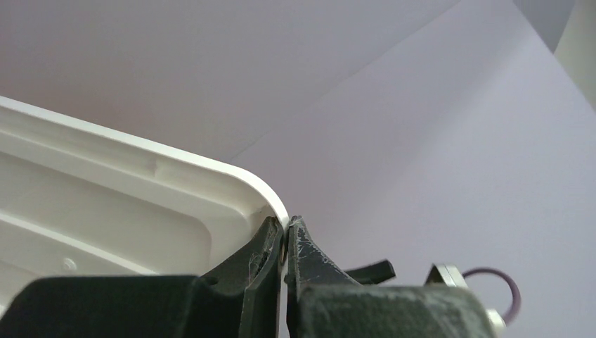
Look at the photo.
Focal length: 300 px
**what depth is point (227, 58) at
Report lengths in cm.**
60.2 cm

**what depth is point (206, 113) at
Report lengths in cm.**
74.3 cm

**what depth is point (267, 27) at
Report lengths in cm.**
56.4 cm

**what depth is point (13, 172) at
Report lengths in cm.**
18.2 cm

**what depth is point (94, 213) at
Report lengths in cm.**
17.7 cm

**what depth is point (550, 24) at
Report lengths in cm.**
98.7 cm

